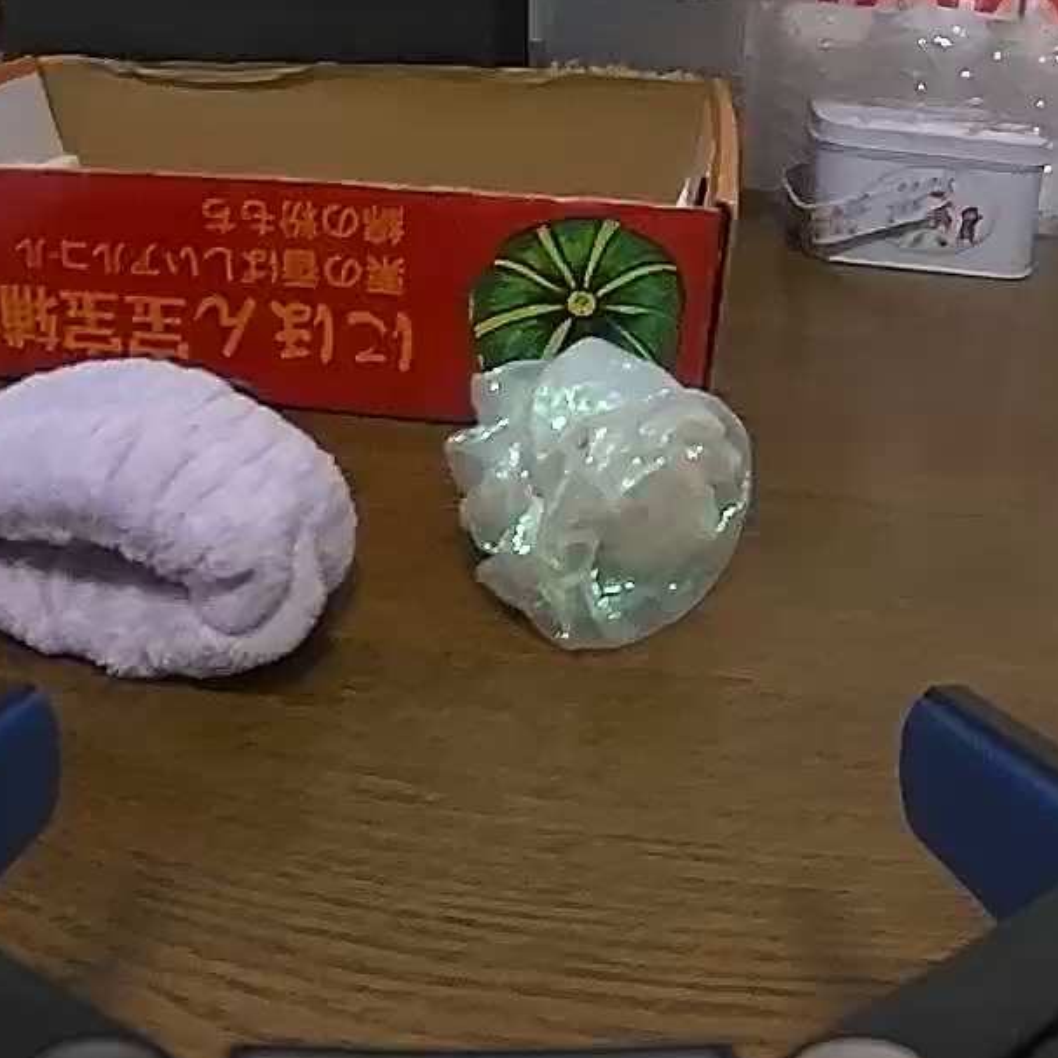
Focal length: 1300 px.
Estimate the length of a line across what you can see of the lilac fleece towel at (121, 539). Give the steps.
Actual size ≈ 6.3 cm
Endpoints: (85, 658), (174, 365)
Size in the image = sqrt((174 - 85)^2 + (658 - 365)^2) = 306 px
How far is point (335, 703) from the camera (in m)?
0.255
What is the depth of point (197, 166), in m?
0.599
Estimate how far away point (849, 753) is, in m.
0.243
